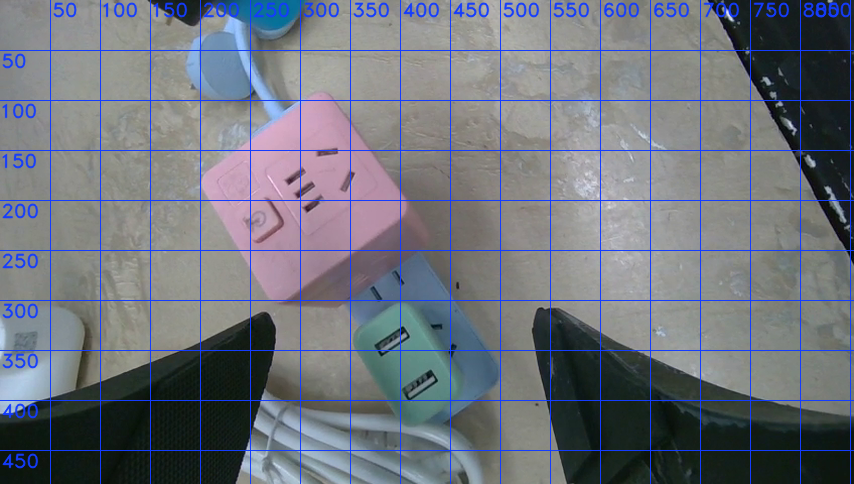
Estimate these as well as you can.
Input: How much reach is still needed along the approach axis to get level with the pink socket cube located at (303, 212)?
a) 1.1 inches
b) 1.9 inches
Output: a)
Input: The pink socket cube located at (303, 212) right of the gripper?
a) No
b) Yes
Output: a)
